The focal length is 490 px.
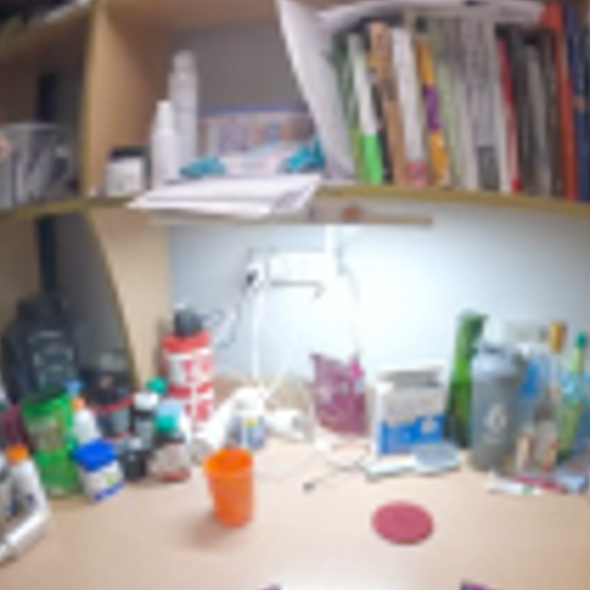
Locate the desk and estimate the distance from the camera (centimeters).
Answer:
(362,581), 53.0 centimeters

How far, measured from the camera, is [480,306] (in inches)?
39.20

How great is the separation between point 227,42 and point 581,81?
0.681 m

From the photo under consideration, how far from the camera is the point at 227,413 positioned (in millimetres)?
902

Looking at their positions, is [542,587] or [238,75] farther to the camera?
[238,75]

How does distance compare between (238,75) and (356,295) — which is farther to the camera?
(356,295)

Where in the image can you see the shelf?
(452,205)

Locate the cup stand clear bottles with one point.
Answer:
(531, 396)

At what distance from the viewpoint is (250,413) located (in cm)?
85.2

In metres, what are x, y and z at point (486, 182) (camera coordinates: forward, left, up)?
(0.643, -0.258, 0.168)

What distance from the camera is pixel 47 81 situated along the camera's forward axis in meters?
1.014

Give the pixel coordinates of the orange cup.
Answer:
[233,480]

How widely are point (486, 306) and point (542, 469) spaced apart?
380 millimetres

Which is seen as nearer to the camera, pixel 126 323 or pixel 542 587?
pixel 542 587

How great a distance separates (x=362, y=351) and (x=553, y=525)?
0.568 meters

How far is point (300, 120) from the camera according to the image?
2.895ft

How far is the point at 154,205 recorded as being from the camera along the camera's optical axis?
63.6cm

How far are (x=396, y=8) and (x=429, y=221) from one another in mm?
335

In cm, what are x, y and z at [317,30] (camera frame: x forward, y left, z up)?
(66.5, -1.6, 40.6)

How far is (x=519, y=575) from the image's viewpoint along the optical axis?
508 mm

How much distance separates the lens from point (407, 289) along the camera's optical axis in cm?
102.3
